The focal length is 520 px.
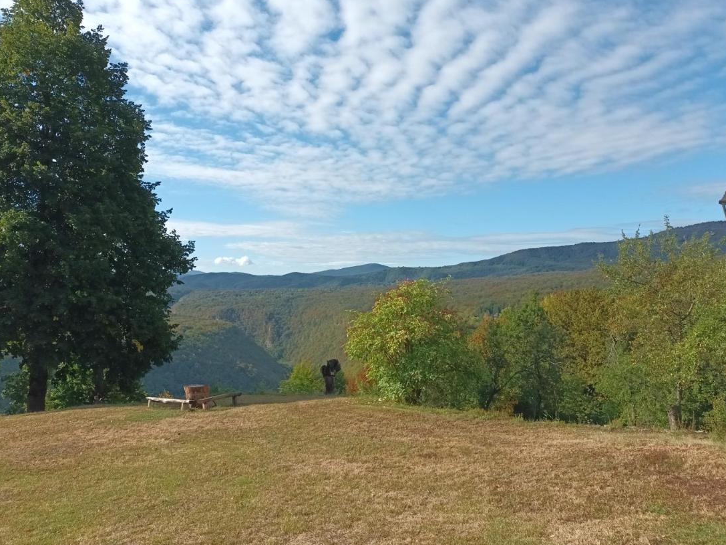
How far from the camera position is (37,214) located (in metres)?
19.0

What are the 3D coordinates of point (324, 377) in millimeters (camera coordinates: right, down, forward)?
(-1617, 4369, 21760)

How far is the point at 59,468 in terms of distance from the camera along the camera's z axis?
36.0ft

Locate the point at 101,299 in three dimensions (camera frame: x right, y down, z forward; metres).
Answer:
(-9.57, 0.98, 18.96)

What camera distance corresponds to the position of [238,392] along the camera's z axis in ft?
67.1

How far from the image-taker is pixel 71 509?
8461 mm

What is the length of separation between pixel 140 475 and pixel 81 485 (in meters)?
1.03

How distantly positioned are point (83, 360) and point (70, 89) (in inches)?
415

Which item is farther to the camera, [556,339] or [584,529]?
[556,339]

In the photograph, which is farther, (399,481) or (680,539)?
(399,481)

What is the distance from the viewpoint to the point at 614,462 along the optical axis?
975cm

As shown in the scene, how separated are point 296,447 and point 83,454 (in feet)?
16.2

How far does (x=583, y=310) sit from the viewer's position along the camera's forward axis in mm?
46534

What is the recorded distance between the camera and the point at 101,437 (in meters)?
13.5

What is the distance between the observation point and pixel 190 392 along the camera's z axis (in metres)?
17.8

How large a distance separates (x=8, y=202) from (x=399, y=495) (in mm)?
17856

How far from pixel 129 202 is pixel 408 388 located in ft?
44.4

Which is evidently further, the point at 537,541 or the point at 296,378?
the point at 296,378

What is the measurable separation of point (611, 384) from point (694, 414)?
4.34 m

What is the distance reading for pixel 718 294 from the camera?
58.1 ft

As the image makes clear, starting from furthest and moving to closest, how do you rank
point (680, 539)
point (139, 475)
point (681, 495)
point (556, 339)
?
point (556, 339) > point (139, 475) > point (681, 495) > point (680, 539)

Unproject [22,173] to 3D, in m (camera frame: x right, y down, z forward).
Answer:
(-11.91, -3.46, 17.96)

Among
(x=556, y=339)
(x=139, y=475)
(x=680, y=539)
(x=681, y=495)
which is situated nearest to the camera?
(x=680, y=539)
